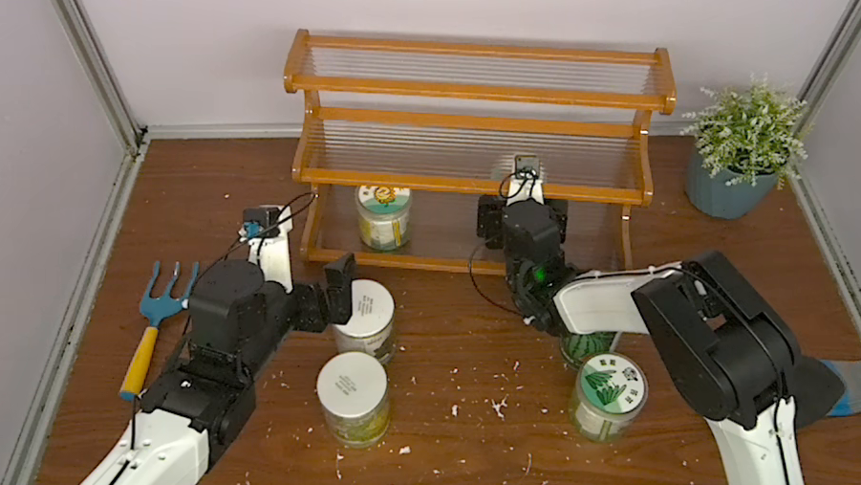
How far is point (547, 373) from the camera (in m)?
0.946
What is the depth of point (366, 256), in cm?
105.7
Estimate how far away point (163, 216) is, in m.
1.153
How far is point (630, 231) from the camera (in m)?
1.038
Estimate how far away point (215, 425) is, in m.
0.587
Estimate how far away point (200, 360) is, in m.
0.633
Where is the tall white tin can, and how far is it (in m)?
(352, 386), 0.826 m
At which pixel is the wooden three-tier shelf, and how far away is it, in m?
(558, 113), 1.279 m
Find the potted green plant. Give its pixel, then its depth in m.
(725, 173), 1.011 m
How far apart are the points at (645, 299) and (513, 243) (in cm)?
24.8
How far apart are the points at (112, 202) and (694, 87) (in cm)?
98.1
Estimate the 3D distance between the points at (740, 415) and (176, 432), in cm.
46.4
